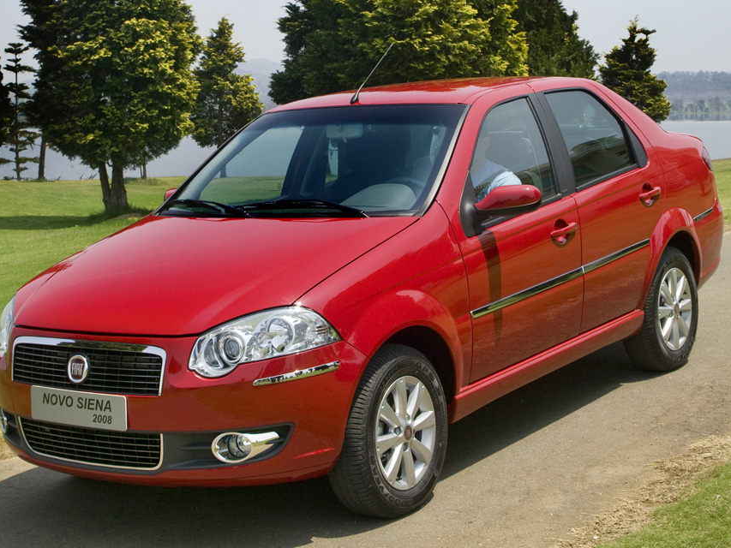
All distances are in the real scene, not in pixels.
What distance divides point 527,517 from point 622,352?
3193 mm

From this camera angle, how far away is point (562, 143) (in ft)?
17.7

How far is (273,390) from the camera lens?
12.0 feet

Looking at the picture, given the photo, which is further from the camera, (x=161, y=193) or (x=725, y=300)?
(x=161, y=193)

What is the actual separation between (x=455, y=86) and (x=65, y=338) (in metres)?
2.69

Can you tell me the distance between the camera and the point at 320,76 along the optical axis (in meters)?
48.6

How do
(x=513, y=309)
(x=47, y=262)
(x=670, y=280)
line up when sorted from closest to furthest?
(x=513, y=309) < (x=670, y=280) < (x=47, y=262)

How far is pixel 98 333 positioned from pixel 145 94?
1647 inches

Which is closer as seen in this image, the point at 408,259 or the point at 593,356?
the point at 408,259

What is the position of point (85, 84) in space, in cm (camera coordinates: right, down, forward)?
(-1299, -880, 4345)

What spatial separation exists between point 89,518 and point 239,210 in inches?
66.0

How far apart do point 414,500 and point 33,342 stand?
179cm

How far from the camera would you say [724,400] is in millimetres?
5583

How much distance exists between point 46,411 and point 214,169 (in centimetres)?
206

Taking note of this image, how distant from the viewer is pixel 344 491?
3.99m

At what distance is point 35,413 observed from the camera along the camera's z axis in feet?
13.1

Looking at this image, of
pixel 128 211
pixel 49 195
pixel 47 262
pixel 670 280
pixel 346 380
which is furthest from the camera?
pixel 49 195

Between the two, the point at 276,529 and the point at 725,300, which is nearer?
the point at 276,529

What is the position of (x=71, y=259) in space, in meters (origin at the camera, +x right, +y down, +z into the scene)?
(-1.48, -0.08, 4.73)

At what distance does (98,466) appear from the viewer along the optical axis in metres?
3.91

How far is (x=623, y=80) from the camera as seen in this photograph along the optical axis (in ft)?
215

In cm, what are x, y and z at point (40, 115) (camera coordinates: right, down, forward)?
(-1502, -735, 4333)

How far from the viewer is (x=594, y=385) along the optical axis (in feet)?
20.3
